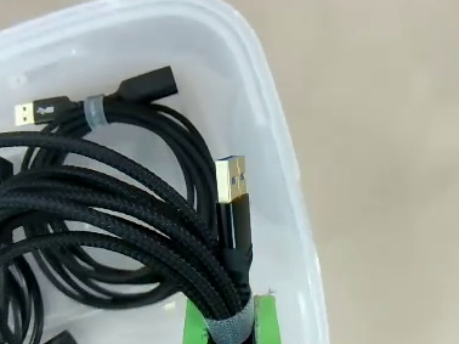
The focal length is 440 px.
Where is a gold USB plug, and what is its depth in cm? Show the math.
Pixel: (231, 181)
Edge pixels: (229, 157), (233, 200)
Size in the image = sqrt((233 - 229)^2 + (200 - 157)^2) = 43 px
Physical size ≈ 1.2 cm
Distance from the camera = focal length * physical size / size in the image = 440 * 1.2 / 43 = 12.3 cm
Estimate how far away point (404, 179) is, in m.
0.320
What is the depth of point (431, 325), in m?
0.362
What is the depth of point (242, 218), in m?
0.125
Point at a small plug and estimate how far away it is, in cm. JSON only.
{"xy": [34, 111], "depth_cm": 23.5}
